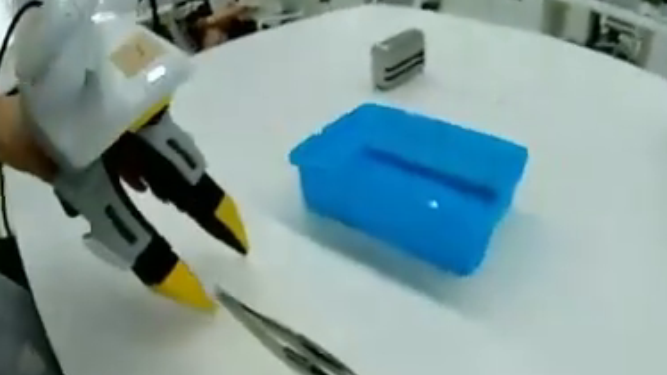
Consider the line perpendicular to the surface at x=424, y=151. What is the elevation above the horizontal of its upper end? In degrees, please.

12

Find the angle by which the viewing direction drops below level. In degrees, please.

36

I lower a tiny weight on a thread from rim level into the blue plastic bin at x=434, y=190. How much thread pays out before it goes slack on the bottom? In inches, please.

2

